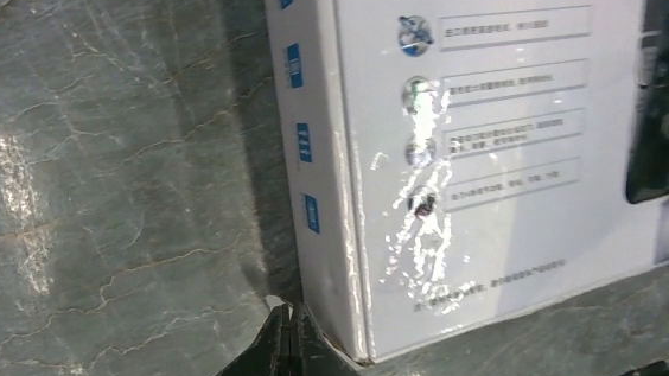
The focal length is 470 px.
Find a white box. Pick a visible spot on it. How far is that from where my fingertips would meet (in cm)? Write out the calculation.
Where the fingertips would meet: pixel (291, 317), depth ≈ 14.9 cm
White box: pixel (459, 206), depth ≈ 19.0 cm
Ahead = object depth - fingertip depth = 19.0 - 14.9 = 4.1 cm
Right of the fingertips ≈ 6.9 cm
Down from the fingertips ≈ -4.0 cm
Total distance = sqrt(ahead^2 + right^2 + down^2) = sqrt(4.1^2 + 6.9^2 + (-4.0)^2) = 9.0 cm
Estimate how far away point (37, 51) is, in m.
0.175
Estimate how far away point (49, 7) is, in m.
0.173
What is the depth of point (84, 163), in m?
0.191
